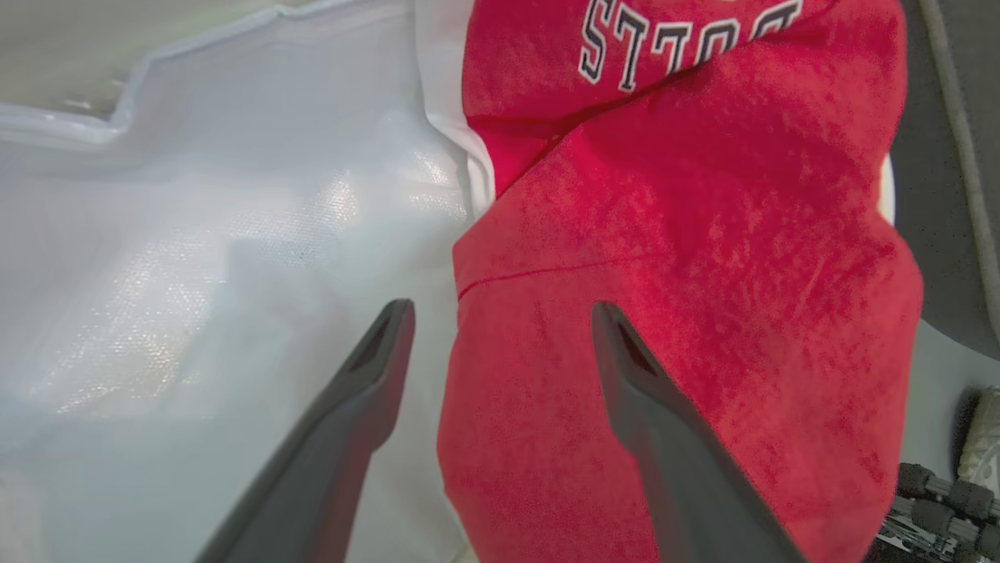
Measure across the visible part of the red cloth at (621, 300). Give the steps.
Physical size ~ 14.5 cm
Opposite edges: (458, 308), (921, 286)
Apparent size = sqrt((921 - 458)**2 + (308 - 286)**2) = 464 px
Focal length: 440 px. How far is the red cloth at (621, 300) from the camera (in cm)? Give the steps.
Distance = focal length * physical size / apparent size = 440 * 14.5 / 464 = 13.8 cm
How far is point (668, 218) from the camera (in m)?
0.15
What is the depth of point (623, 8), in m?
0.13
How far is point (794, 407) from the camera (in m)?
0.14
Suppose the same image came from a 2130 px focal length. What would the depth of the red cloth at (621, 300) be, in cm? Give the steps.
Distance = focal length * physical size / apparent size = 2130 * 14.5 / 464 = 66.6 cm
